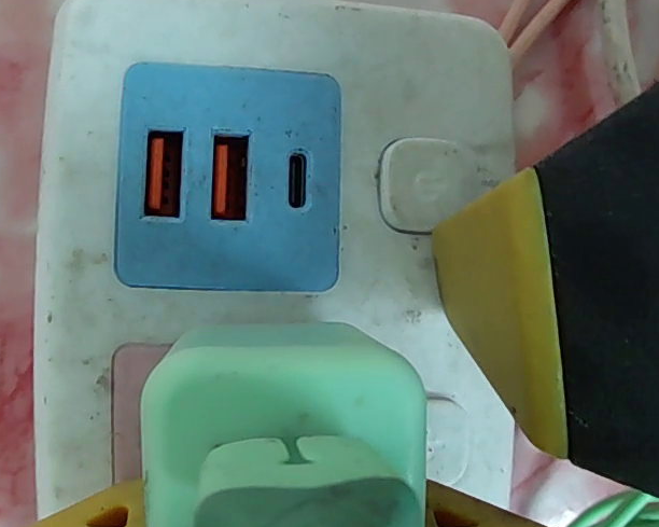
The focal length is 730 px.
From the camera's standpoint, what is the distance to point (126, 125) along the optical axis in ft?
0.336

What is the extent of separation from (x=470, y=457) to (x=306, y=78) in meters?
0.067

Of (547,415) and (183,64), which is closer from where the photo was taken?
(547,415)

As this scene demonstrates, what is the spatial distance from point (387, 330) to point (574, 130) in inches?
3.01

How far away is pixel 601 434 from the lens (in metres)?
0.079

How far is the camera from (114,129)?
103 millimetres

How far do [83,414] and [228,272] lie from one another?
0.030 m

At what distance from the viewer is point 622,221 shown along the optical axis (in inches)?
2.80

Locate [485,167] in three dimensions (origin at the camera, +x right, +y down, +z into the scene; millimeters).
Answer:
(26, -15, 118)

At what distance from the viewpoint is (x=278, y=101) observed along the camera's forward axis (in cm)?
10.9

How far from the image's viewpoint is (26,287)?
12.6cm

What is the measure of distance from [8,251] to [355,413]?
0.087 m

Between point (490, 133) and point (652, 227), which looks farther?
point (490, 133)

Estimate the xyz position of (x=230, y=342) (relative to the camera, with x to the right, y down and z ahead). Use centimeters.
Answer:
(-1.0, 0.8, 7.1)

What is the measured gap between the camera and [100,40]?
4.02 inches

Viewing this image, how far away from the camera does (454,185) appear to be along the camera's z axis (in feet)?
0.380

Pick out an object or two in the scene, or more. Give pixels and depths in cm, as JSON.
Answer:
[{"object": "mint-green plug", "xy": [279, 419], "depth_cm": 6.5}, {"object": "blue USB panel", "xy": [227, 176], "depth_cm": 10.7}, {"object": "white power strip", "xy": [257, 40], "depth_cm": 10.9}, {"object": "power button", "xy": [419, 186], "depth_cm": 11.4}]

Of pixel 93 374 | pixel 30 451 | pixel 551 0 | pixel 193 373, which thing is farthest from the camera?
pixel 551 0
